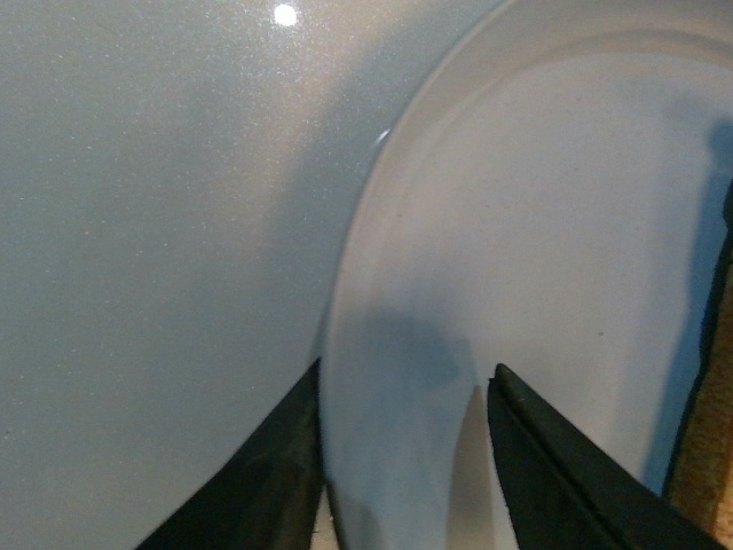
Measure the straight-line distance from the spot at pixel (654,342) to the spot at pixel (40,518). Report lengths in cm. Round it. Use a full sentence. The distance from the spot at pixel (654,342) to the spot at pixel (40,518) is 15 centimetres.
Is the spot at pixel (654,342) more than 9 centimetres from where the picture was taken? yes
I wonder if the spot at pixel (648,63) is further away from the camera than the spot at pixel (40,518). yes
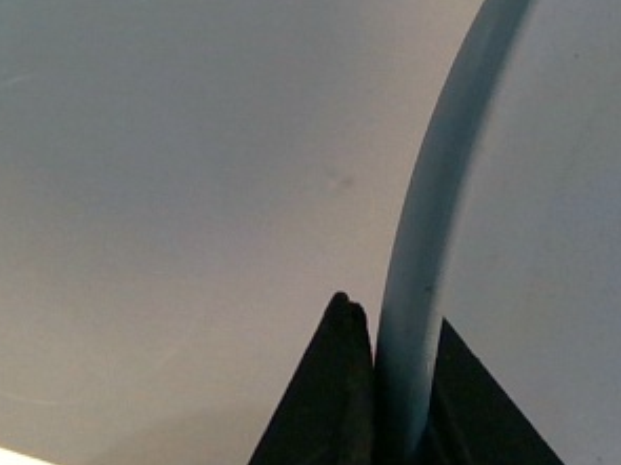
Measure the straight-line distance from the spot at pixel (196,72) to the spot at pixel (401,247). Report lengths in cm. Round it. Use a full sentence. The distance from the spot at pixel (196,72) to the spot at pixel (401,247) is 25 centimetres.
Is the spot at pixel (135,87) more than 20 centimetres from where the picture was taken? yes
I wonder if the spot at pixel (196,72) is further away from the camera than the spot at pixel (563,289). yes
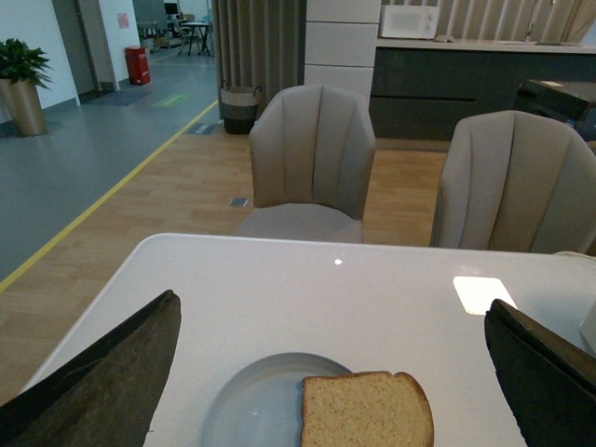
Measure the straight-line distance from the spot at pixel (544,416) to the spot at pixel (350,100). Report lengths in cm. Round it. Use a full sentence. The distance from the spot at pixel (544,416) to the spot at pixel (350,100) is 121 centimetres.
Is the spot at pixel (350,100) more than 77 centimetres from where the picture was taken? yes
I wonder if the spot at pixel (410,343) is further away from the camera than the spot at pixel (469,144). no
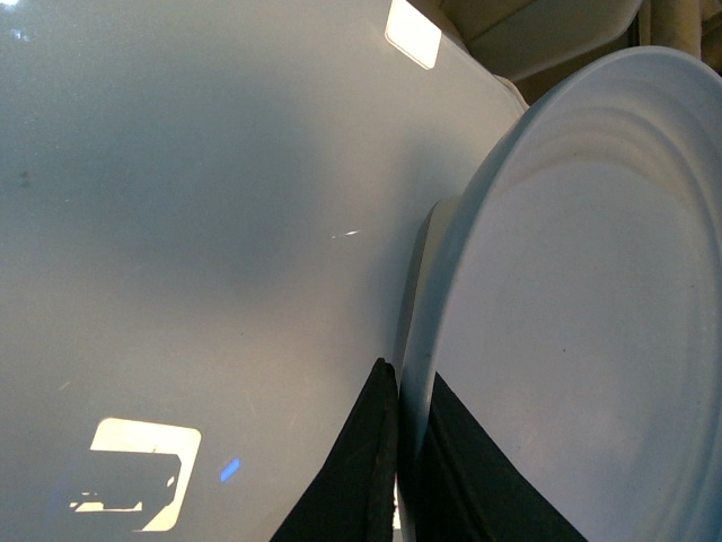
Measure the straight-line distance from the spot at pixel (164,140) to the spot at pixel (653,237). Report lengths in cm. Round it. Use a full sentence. The distance from the spot at pixel (164,140) to the spot at pixel (653,237) is 34 centimetres.
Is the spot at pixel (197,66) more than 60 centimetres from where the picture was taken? no
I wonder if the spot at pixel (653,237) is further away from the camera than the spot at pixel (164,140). no
